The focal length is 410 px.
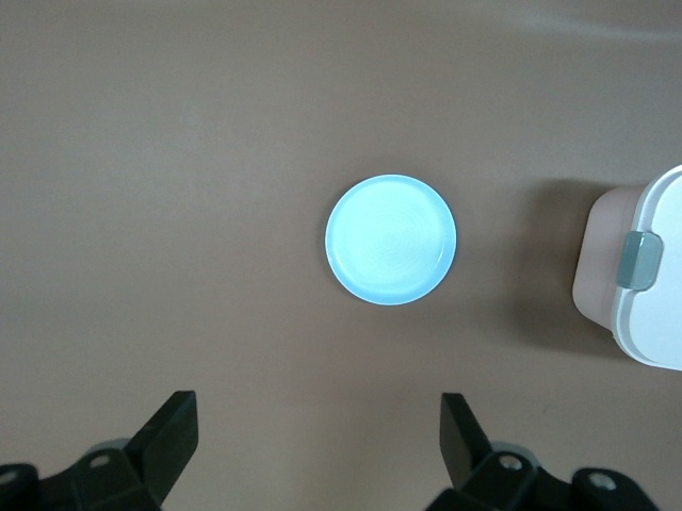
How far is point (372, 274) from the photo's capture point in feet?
1.981

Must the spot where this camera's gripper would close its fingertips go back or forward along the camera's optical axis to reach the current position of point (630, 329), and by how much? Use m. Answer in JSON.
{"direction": "forward", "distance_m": 0.304}

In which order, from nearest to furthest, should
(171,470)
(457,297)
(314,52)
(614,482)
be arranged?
1. (614,482)
2. (171,470)
3. (314,52)
4. (457,297)

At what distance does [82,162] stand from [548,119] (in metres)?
0.668

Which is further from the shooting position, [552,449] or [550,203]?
[552,449]

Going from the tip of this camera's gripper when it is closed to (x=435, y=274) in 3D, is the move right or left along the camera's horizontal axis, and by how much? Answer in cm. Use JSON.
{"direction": "right", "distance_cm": 14.2}

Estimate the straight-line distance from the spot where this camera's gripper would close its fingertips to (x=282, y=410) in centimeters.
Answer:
50.9

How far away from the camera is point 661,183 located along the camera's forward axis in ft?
1.487

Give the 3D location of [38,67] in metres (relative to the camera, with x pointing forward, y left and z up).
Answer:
(0.566, 0.421, 0.266)

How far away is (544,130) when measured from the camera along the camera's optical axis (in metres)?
0.589

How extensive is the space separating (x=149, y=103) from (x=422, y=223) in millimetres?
420

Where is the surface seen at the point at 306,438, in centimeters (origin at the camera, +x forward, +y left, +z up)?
(64.4, 5.9, -27.9)

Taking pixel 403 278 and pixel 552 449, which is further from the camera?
pixel 552 449

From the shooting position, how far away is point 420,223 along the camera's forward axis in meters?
0.597

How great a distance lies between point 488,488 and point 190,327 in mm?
588

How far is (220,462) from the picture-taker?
646 mm

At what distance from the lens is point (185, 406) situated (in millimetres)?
139

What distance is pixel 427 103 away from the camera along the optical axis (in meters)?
0.581

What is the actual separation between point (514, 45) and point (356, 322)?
45.4cm

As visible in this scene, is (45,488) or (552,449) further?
(552,449)

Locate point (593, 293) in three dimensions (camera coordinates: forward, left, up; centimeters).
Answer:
(54.6, -33.1, -4.4)

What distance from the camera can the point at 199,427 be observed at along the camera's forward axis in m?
0.639

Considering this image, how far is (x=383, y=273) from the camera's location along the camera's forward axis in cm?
60.4

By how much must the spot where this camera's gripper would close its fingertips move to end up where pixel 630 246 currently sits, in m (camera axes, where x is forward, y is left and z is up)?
(0.298, -0.333, 0.078)

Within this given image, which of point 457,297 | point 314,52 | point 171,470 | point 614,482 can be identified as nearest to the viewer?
point 614,482

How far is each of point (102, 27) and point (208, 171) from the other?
0.782 feet

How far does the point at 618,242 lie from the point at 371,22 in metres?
0.432
